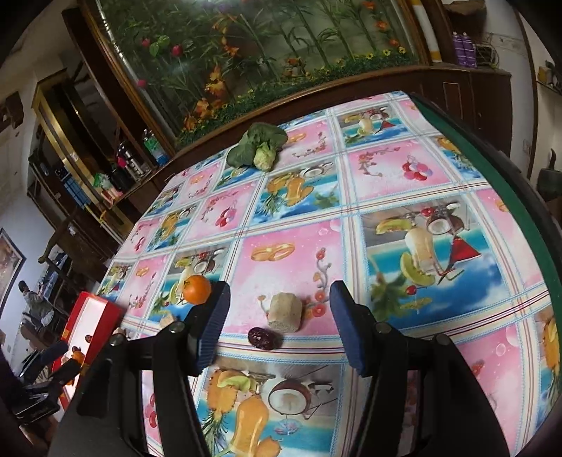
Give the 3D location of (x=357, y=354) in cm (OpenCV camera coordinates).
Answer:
(3.0, 4.7, 6.9)

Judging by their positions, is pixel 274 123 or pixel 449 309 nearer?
pixel 449 309

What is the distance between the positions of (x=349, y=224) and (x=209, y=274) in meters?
0.18

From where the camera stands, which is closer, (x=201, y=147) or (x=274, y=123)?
(x=274, y=123)

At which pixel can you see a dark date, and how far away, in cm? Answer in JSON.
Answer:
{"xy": [261, 338], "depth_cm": 15.6}

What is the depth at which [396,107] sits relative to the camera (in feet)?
1.12

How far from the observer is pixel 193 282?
220mm

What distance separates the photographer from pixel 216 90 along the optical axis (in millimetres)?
1066

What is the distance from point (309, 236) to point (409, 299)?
0.412 ft

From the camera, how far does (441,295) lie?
4.98 inches

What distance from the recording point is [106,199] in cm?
163.0

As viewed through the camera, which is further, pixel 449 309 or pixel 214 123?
pixel 214 123

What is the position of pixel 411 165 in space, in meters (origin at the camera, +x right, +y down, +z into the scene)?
(0.176, -0.088, 0.238)

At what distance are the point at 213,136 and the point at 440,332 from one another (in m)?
1.40

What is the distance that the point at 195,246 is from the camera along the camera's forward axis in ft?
1.07

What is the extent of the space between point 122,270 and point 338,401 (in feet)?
1.66

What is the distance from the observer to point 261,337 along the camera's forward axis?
0.16 metres

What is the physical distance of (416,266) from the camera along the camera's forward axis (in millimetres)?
153
